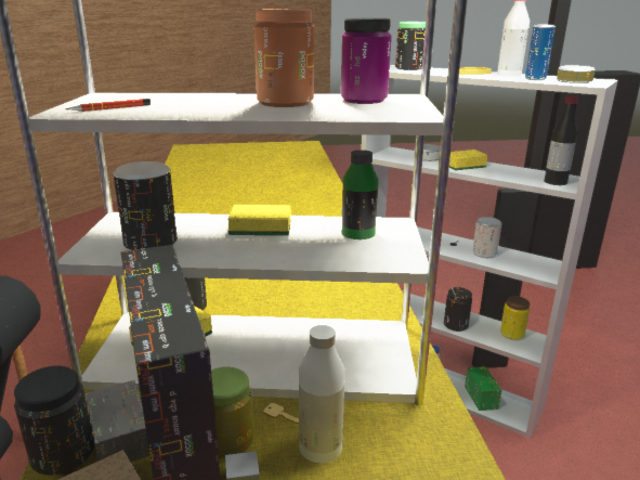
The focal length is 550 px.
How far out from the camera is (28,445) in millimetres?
626

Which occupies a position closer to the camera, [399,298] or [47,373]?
[47,373]

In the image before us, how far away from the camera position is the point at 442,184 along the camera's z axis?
0.645m

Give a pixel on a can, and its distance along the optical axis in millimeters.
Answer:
(145,205), 713 millimeters

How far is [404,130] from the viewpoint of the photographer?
0.627 m

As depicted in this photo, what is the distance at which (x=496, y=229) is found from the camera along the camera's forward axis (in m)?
1.687

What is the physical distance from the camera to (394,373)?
32.12 inches

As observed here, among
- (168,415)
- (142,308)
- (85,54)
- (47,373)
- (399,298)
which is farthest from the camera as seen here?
(399,298)

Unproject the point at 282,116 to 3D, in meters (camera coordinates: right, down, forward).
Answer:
(-0.045, -0.145, 0.652)

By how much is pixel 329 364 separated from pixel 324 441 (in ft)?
0.344

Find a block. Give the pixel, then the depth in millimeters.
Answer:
(242, 471), 630 millimeters

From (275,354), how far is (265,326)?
0.083 m

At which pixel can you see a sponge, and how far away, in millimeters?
(260, 220), 793 millimeters

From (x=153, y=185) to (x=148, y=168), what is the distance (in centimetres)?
3.3

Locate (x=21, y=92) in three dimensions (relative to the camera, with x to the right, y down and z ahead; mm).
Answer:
(-340, -168, 619)

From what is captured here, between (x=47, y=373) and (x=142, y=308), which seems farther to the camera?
(x=47, y=373)

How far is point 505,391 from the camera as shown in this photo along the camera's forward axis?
1.970 meters

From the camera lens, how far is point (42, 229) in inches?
26.89

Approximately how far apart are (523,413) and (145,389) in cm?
174.2

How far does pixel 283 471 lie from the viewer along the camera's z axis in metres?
0.659
